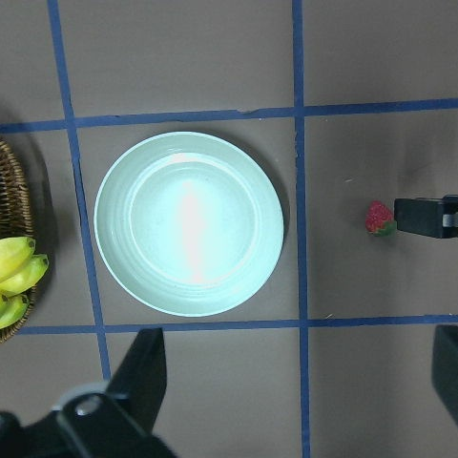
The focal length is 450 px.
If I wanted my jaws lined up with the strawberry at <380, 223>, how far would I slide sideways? Right 4 in
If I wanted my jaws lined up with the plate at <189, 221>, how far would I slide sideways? Left 4 in
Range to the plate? 19 in
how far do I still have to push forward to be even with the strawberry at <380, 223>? 12 in
